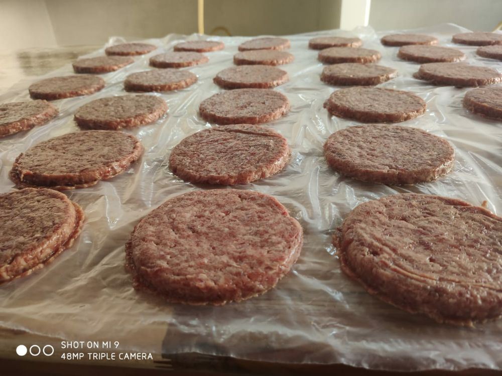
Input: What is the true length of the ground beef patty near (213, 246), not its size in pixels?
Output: about 103 mm
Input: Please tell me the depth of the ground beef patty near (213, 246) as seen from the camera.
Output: about 301 mm
